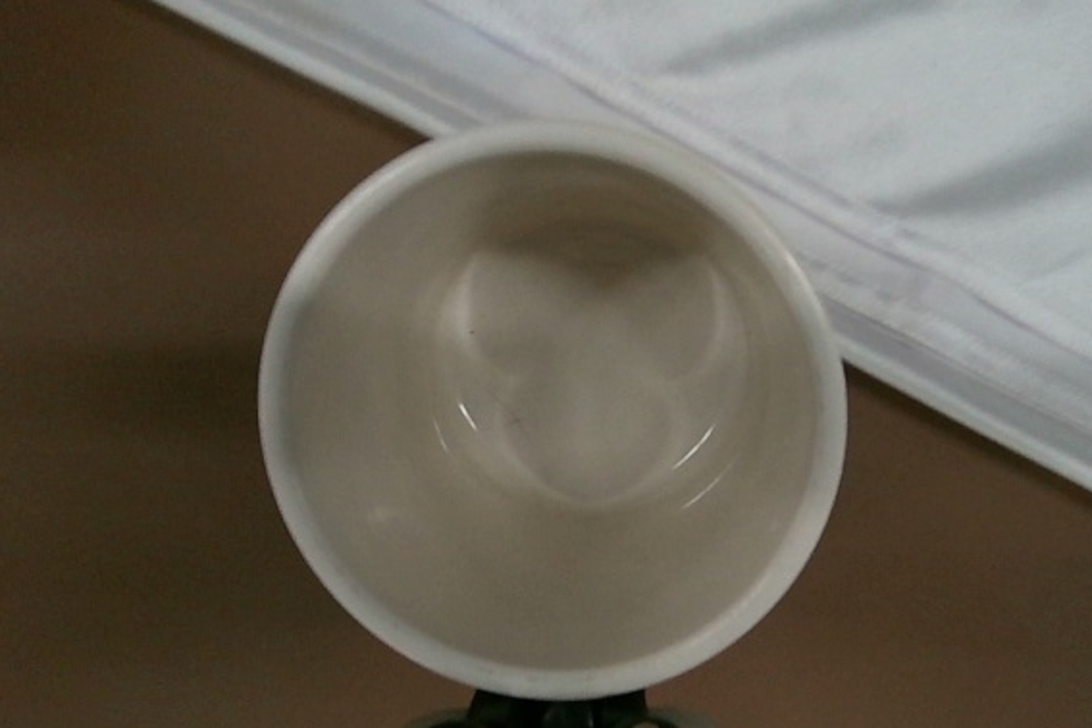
the cup at (549, 403) physical width - 10 cm
